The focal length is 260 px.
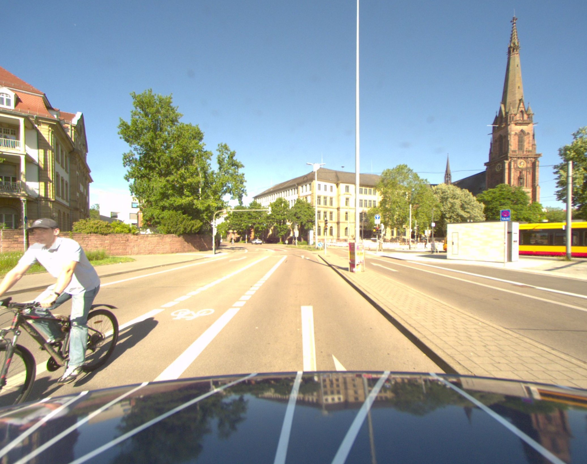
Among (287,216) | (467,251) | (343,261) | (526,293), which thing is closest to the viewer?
(526,293)

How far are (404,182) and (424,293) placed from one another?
64546mm

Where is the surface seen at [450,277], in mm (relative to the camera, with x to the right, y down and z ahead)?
(7062, 2035, 11278)

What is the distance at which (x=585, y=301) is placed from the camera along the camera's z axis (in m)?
6.92

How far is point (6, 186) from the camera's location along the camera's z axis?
2737cm

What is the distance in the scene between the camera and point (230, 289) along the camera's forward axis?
357 inches

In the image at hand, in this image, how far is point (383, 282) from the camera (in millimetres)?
8754

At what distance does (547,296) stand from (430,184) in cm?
6294

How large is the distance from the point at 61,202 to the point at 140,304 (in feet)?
122

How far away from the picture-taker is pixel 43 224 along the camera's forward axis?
1200 inches

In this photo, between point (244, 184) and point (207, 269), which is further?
point (244, 184)

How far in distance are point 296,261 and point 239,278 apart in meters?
8.69

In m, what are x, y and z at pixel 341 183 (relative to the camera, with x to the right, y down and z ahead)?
(15.03, -14.80, 79.80)

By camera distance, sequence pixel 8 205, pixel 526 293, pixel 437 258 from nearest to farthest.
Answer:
pixel 526 293, pixel 437 258, pixel 8 205

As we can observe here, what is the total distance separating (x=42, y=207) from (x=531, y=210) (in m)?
108

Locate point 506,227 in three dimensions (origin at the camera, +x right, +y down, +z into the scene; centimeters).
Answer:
(1415, -30, 1670)

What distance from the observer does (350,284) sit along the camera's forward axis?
8.69 meters

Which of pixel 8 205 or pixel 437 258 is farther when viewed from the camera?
pixel 8 205

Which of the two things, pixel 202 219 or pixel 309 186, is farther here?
pixel 309 186

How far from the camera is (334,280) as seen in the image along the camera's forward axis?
10199mm

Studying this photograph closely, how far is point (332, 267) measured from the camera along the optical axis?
14042 millimetres

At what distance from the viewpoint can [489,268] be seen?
1420 cm

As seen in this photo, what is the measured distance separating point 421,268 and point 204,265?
47.0ft
